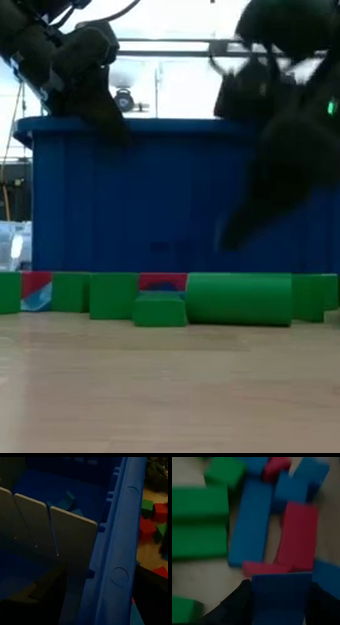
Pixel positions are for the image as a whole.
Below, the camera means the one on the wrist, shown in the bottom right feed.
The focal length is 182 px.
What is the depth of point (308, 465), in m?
0.185
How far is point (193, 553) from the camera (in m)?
0.155
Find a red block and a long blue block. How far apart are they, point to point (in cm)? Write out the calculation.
Red block: pixel (297, 535), depth ≈ 15.8 cm
Long blue block: pixel (252, 520), depth ≈ 16.9 cm
Gap in the image plane ≈ 4.3 cm
Depth gap = 16.9 − 15.8 = 1.1 cm
Straight-line distance = √(gap in the image plane² + depth gap²) = √(4.3² + 1.1²) = 4.4 cm
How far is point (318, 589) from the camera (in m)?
0.093
